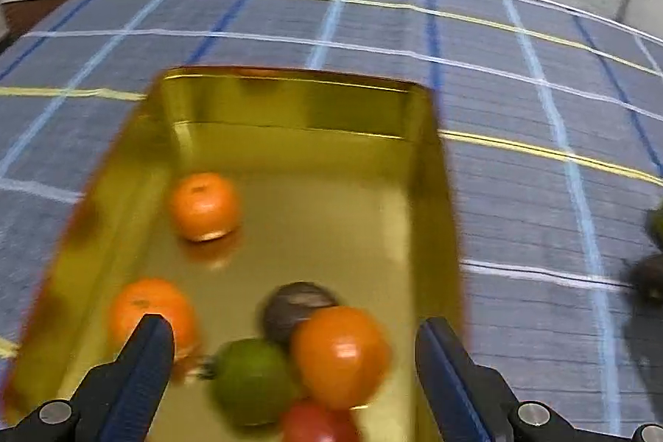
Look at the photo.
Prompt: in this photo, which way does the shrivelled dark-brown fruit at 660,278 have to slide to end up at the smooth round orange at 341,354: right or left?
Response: left

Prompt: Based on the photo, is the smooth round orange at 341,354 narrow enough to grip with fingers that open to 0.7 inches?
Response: no

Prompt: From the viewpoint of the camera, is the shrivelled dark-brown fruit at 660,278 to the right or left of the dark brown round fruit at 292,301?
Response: right

